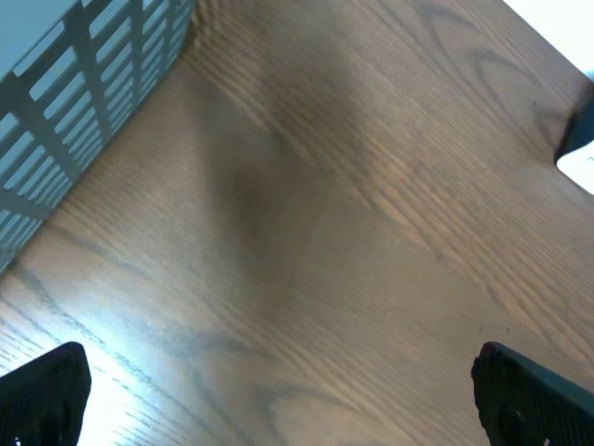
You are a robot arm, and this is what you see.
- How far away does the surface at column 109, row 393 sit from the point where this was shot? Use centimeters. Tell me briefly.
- I'd estimate 33.4 centimetres.
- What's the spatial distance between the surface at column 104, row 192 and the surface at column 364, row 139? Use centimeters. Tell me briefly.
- 26.8 centimetres
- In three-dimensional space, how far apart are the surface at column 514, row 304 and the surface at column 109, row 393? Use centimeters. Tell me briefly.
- Close to 43.7 centimetres.
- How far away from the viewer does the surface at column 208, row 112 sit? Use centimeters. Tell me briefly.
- It's 39.0 centimetres away.
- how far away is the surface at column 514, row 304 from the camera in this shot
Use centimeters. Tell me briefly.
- Looks like 47.4 centimetres.
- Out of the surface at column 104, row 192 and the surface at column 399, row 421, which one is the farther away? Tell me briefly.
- I think the surface at column 399, row 421.
